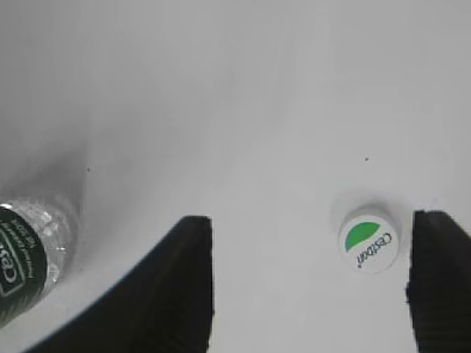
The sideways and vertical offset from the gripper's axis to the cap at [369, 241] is 3.0 centimeters to the right and 9.5 centimeters down.
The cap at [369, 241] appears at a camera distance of 29.0 centimeters.
